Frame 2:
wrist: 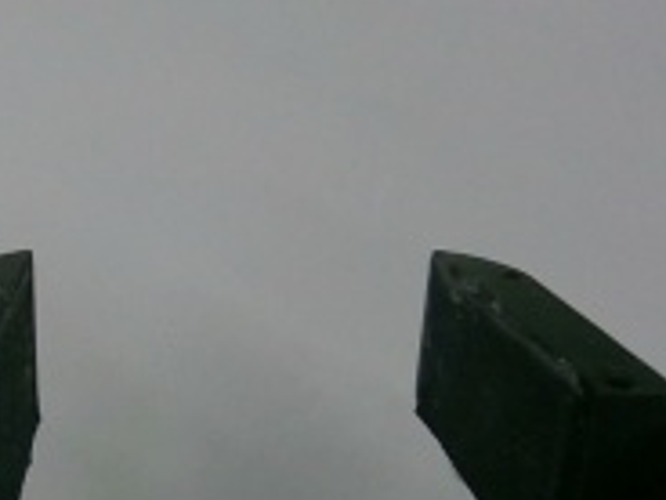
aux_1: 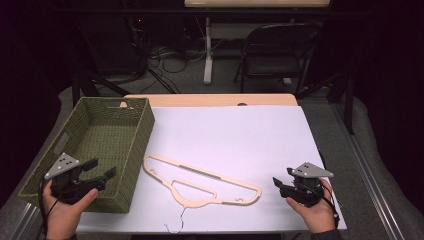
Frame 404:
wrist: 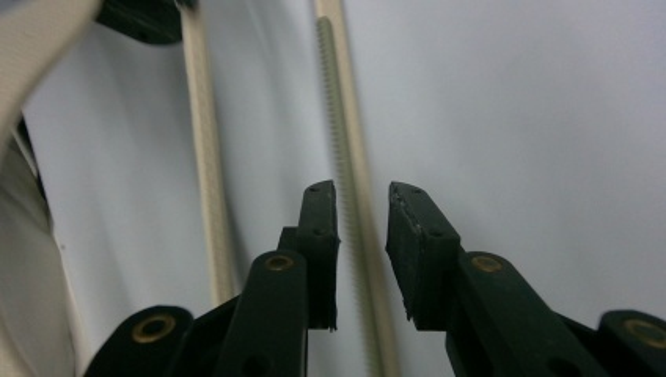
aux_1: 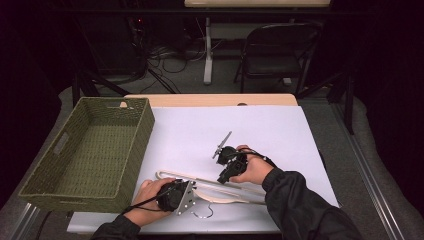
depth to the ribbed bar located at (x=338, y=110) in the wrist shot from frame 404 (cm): 14
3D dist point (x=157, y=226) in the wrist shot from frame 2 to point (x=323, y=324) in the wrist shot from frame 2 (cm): 5
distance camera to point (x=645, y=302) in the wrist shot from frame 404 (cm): 12
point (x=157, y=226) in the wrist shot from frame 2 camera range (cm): 21
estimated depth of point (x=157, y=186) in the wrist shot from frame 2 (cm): 21
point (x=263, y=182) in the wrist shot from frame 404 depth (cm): 15
